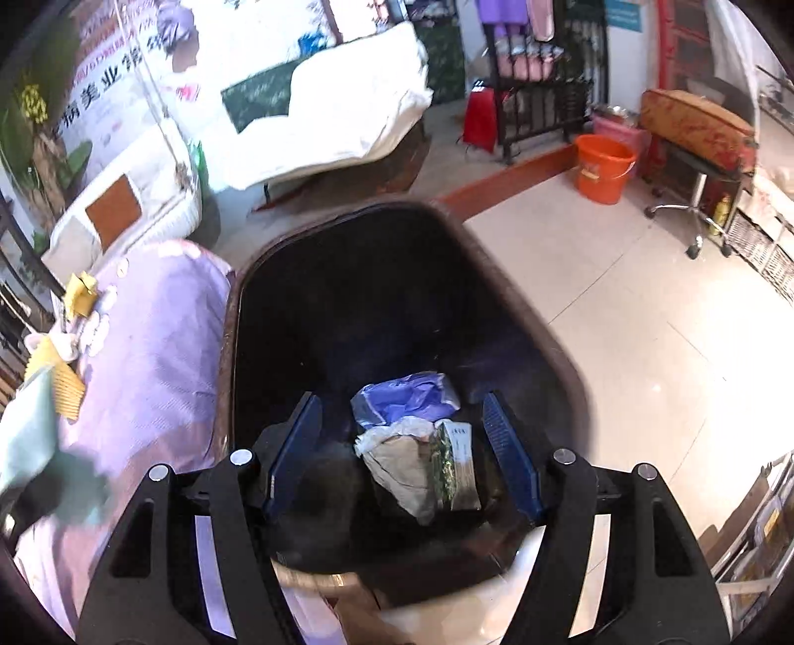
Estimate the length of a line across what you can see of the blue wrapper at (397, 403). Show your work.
Actual size ≈ 15.3 cm
Edge pixels: (353, 414), (454, 391)
Apparent size = √((454 - 353)² + (414 - 391)²) = 104 px
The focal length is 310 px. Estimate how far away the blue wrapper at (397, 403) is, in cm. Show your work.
Distance from the camera = focal length · actual size / apparent size = 310 · 15.3 / 104 = 45.6 cm
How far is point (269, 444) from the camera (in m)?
0.081
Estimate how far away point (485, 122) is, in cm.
117.7
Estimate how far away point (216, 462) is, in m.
0.142
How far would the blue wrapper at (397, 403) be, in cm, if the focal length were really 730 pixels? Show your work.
Distance from the camera = focal length · actual size / apparent size = 730 · 15.3 / 104 = 107.4 cm
